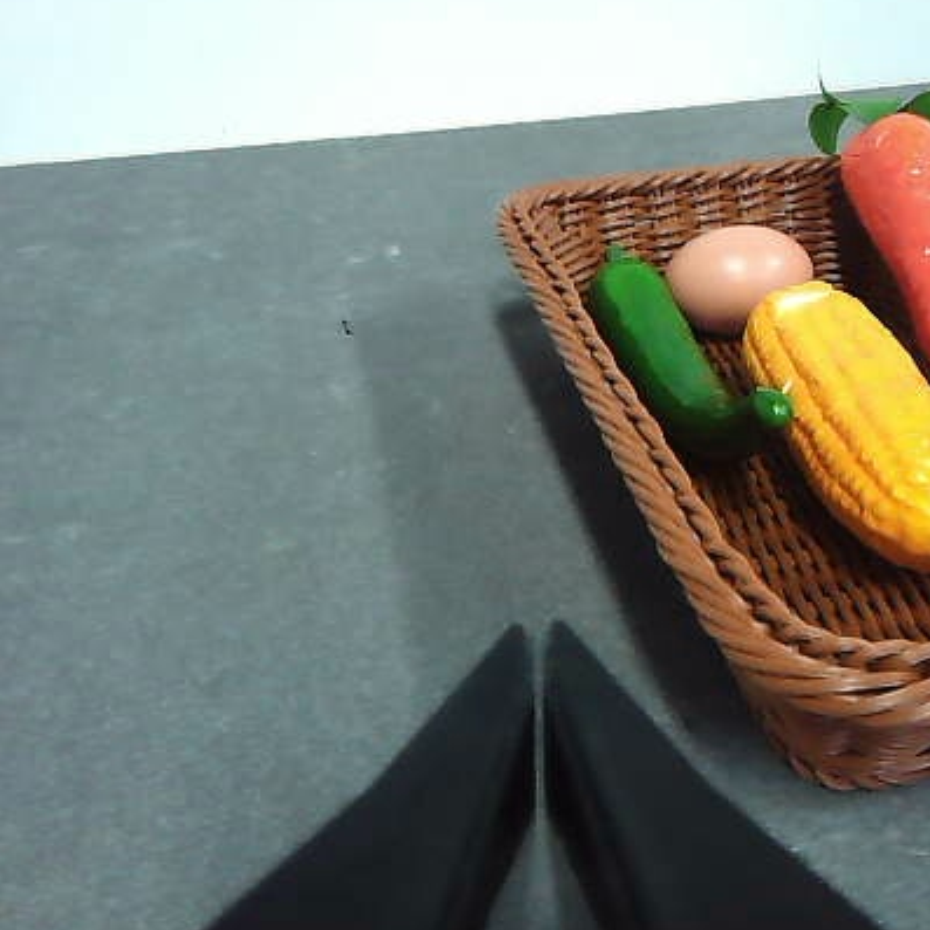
(1) Using only one horizontal arrow key, which one, left or right, walks a crosshair from the corn onto the green pepper at pixel 668,350?
Solution: left
(2) Of two statements, 'the green pepper at pixel 668,350 is left of the centre' and 'the green pepper at pixel 668,350 is right of the centre', which is true, the first or the second?
Solution: the second
(3) If a flashlight at the carrot were aimed straight at the peach egg-like ball, which way across the photo would its beam point, right or left?
Solution: left
(4) Viewed upside down, would the corn look lower in the photo than the peach egg-like ball?
Solution: no
(5) Wedging a spacer between the peach egg-like ball and the carrot, should it be placed just left or right of the carrot in the image?
Solution: left
(6) Scanning the photo bottom row first and moving up, which gets encountered later, the carrot or the corn?
Solution: the carrot
